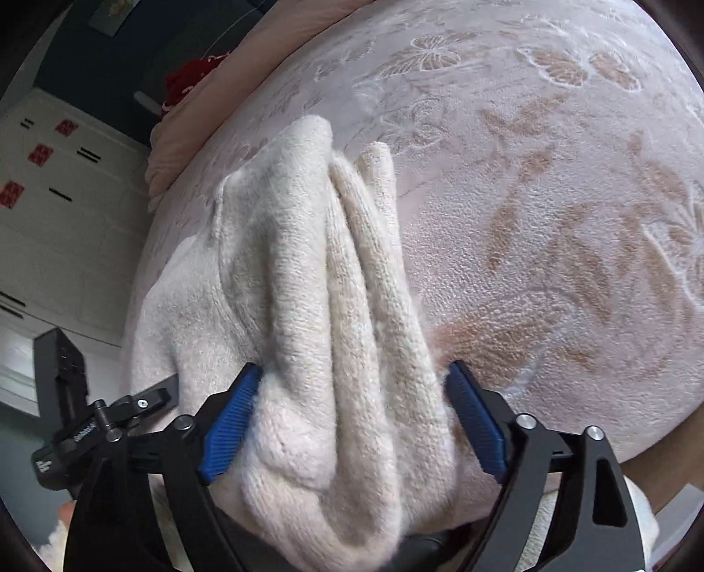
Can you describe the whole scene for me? A black gripper with blue pads is positioned around a bunched-up, fuzzy off-white knitted item on a bed. The bed has a soft, pale pinkish cover patterned with butterflies and leaves. Behind it are a plain pink piece of bedding, something red and white furniture with red patterned squares.
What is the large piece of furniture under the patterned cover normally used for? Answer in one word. Sleeping
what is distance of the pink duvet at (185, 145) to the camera about 29.6 in
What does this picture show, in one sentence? It shows a gripper with its jaws around a crumpled, fuzzy knitted item lying on a bed.
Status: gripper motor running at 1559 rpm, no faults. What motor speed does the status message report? 1559 rpm
